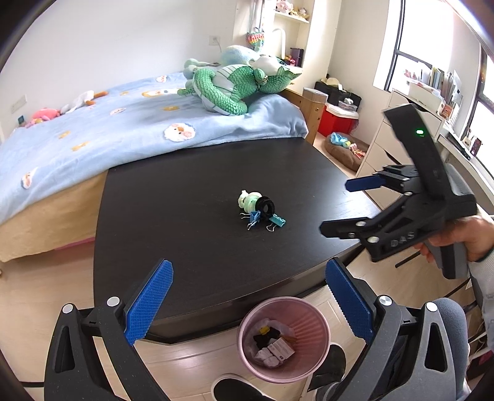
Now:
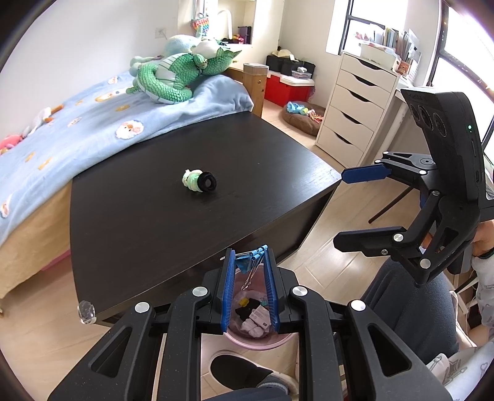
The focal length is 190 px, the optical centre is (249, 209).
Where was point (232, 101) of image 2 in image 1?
[288, 124]
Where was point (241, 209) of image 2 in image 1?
[296, 244]
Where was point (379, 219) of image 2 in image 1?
[406, 264]
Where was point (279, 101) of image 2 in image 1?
[323, 130]
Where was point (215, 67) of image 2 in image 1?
[273, 86]
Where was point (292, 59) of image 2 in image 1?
[340, 88]
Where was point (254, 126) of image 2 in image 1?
[307, 154]
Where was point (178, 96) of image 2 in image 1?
[234, 108]
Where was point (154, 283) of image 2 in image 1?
[192, 308]
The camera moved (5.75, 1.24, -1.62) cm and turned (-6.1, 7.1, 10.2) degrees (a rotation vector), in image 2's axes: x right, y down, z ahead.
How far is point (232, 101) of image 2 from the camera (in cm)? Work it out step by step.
In image 1: (288, 124)
Lens distortion: too large to triangulate
Depth by eye ≈ 54.4 cm
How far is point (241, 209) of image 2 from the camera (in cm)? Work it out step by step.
In image 1: (296, 244)
Lens distortion: small
Without the rotation = (296, 244) rotated by (6.1, -7.1, -10.2) degrees = (275, 216)
Disparity in x = 275 − 241 = 34 px
Pixels from centre = 275 − 249 = 26 px
Depth = (focal length × move right − pixels from centre × move ahead) ÷ disparity = (190 × 5.75 − 26 × (-1.62)) ÷ 34 = (1092.5 − (-42.12)) ÷ 34 = 1134.62 ÷ 34 = 33.4 cm
